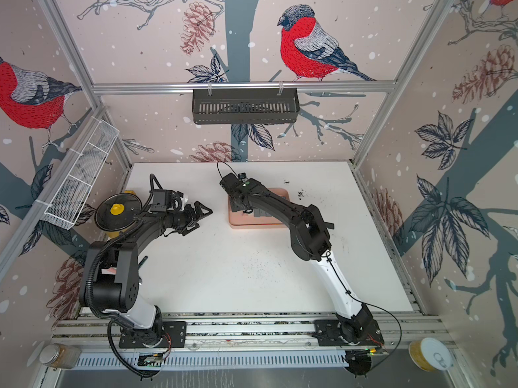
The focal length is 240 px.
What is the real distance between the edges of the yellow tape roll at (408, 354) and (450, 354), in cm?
10.1
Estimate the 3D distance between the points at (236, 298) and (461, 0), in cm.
113.6
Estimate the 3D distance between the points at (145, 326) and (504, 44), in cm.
109.7
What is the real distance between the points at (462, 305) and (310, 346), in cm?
45.1
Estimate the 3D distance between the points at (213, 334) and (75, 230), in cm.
60.6
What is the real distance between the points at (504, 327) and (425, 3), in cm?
94.0
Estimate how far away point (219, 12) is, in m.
0.788
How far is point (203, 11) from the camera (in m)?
0.784
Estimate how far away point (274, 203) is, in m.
0.685
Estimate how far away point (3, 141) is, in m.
0.611
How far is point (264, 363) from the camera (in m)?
0.706
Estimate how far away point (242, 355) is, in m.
0.716
